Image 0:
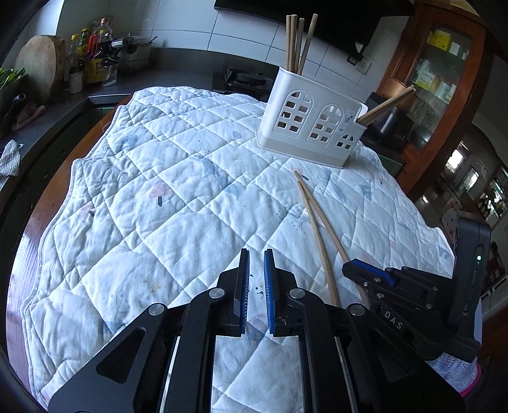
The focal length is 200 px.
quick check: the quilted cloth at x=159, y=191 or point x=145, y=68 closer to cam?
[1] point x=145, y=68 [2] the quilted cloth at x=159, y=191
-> [2] the quilted cloth at x=159, y=191
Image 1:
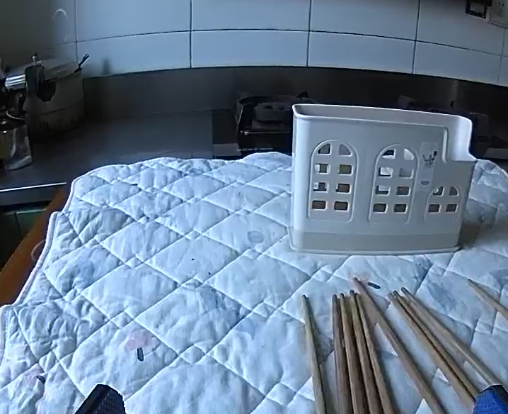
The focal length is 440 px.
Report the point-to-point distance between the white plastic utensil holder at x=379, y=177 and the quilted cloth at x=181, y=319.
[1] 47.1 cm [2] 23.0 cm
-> [2] 23.0 cm
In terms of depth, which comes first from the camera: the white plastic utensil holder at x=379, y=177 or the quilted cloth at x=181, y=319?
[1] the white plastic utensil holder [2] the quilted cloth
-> [2] the quilted cloth
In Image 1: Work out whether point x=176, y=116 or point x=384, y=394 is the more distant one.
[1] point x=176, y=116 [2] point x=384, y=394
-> [1] point x=176, y=116
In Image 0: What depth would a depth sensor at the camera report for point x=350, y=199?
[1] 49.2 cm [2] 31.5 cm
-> [2] 31.5 cm
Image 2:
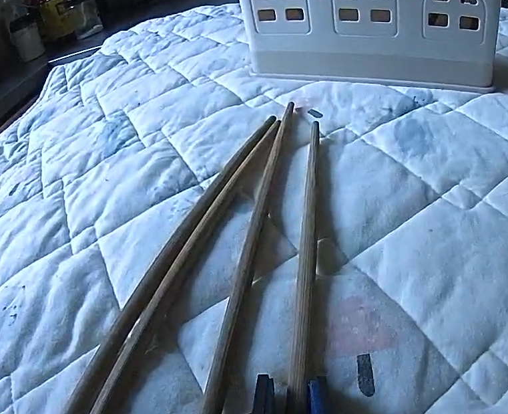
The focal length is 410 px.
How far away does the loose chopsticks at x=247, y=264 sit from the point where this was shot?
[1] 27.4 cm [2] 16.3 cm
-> [2] 16.3 cm
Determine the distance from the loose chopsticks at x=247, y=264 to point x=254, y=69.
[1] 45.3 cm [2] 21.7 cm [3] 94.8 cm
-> [2] 21.7 cm
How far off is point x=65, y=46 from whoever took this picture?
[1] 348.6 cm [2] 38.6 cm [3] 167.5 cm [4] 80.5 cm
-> [4] 80.5 cm
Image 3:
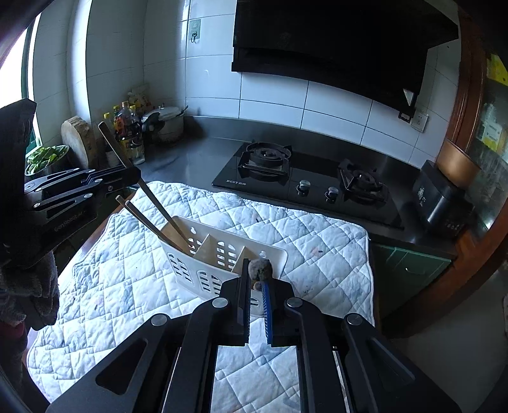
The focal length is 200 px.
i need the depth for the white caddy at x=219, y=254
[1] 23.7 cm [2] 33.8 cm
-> [2] 33.8 cm
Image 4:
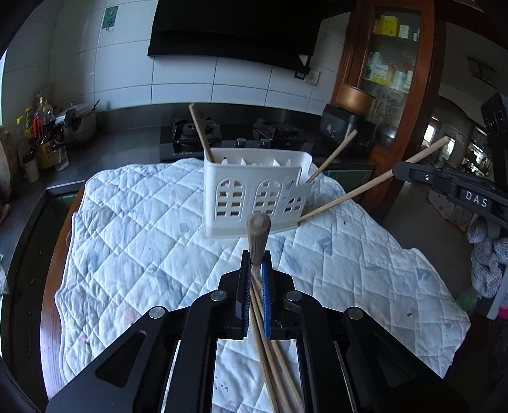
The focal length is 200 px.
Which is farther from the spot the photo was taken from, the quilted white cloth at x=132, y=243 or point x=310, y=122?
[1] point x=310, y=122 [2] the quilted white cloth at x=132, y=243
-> [1] point x=310, y=122
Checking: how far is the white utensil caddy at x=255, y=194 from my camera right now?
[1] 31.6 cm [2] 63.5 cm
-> [1] 31.6 cm
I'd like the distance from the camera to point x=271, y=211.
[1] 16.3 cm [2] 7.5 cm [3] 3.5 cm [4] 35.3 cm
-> [4] 35.3 cm
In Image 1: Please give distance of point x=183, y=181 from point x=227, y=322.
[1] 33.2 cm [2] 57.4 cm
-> [1] 33.2 cm
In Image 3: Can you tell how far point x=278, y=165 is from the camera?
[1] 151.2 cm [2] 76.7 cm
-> [2] 76.7 cm
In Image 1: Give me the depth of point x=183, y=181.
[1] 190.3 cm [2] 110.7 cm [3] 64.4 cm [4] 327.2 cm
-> [3] 64.4 cm
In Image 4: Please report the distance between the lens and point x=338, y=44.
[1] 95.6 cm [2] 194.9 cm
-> [1] 95.6 cm
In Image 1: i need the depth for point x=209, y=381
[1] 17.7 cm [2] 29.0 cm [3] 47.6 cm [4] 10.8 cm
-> [2] 29.0 cm
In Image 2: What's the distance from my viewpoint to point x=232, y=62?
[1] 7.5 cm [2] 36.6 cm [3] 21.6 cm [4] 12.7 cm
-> [2] 36.6 cm
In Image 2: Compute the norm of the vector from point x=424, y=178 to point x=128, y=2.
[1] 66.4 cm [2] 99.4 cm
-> [2] 99.4 cm
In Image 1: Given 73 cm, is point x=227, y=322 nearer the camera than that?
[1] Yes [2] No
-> [1] Yes
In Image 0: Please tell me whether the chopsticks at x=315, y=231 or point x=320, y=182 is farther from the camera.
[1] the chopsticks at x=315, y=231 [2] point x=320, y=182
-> [2] point x=320, y=182
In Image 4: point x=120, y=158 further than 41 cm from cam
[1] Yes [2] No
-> [1] Yes
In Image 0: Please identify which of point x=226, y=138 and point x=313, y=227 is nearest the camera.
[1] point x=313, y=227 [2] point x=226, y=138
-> [1] point x=313, y=227
